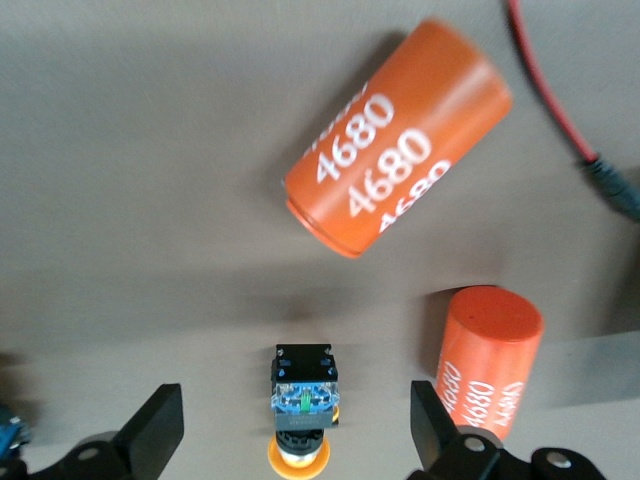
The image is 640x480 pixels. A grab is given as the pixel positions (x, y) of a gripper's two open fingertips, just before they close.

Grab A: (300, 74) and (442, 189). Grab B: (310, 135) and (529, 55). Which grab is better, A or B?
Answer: A

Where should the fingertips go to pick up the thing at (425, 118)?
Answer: [[284, 73], [456, 189]]

